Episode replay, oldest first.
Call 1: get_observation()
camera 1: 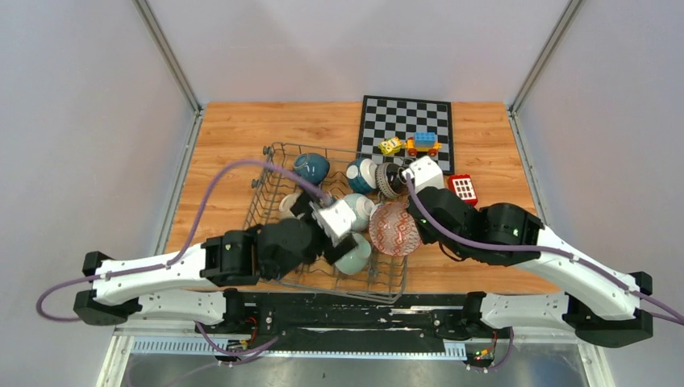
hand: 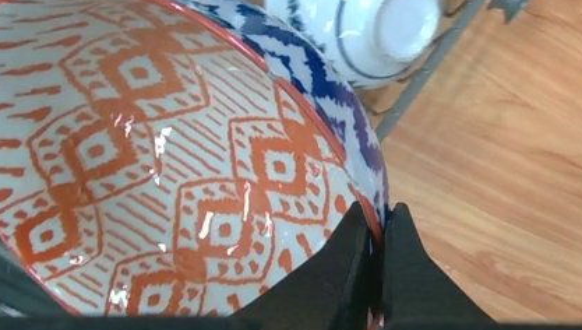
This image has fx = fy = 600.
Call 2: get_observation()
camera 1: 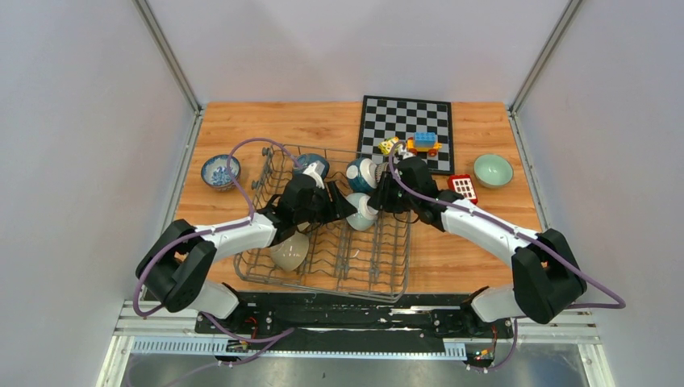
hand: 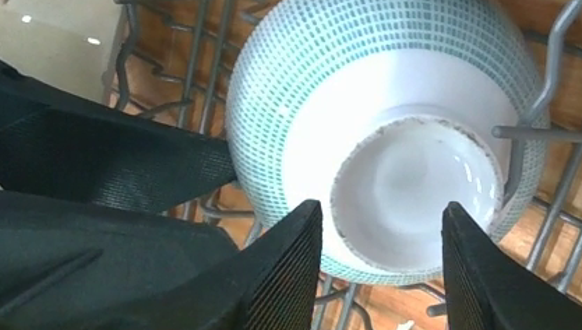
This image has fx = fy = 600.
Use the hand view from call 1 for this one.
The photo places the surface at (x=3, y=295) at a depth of 433 mm.
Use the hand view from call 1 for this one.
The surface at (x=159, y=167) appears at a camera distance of 193 mm.
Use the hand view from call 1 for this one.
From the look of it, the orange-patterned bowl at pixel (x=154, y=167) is 193 mm from the camera.
